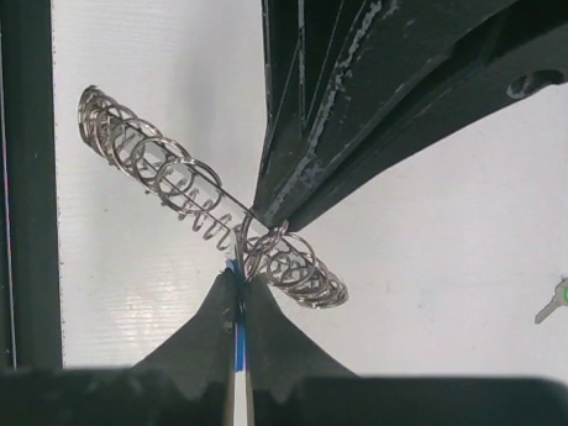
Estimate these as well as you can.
Taking 80 centimetres as the threshold, is the spot at pixel (114, 261) beyond it from the camera?
a: Yes
b: No
b

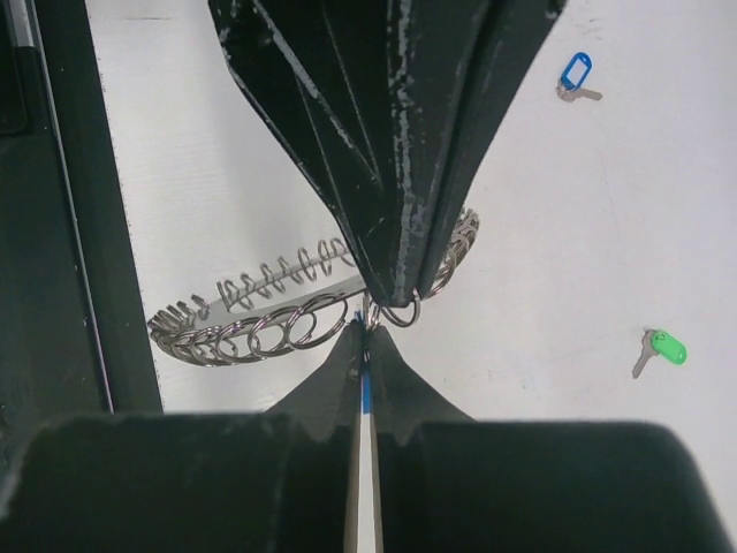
Taking 19 centimetres as the threshold, is the spot at pixel (281, 57) beyond it from the camera?
a: No
b: Yes
a

